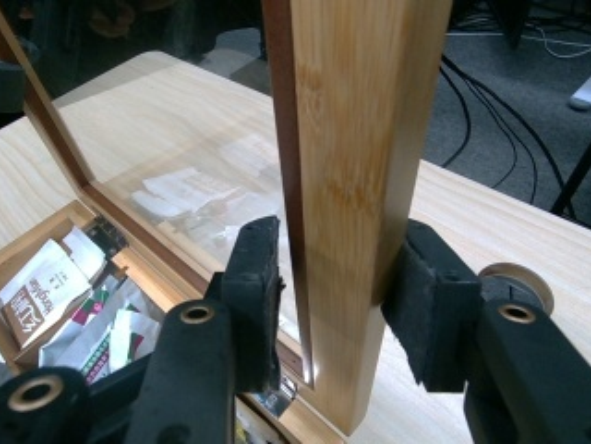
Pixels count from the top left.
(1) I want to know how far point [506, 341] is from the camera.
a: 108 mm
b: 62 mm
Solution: b
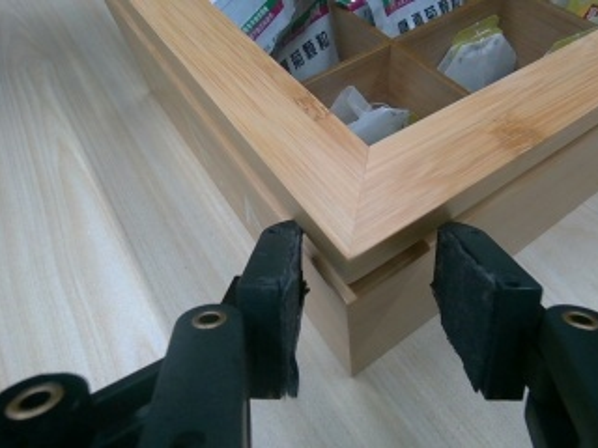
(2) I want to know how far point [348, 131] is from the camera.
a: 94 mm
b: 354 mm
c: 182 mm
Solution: a
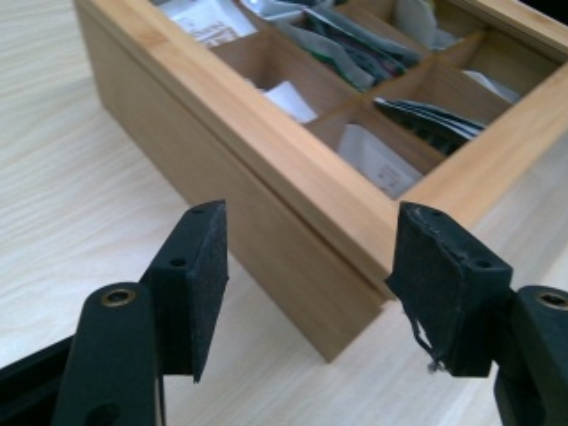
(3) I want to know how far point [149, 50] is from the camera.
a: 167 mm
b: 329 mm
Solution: a
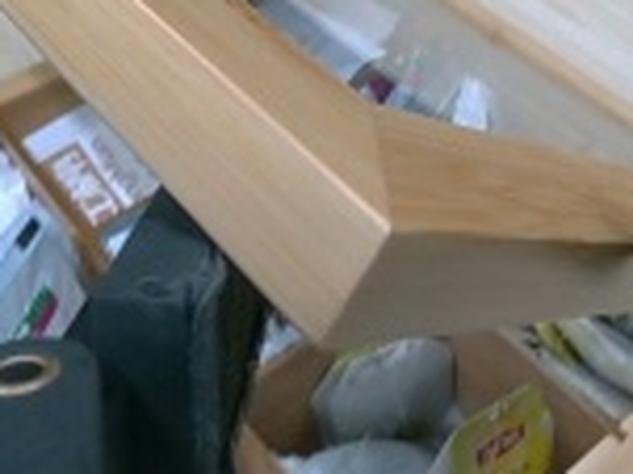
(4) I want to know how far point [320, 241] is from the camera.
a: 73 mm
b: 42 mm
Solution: a
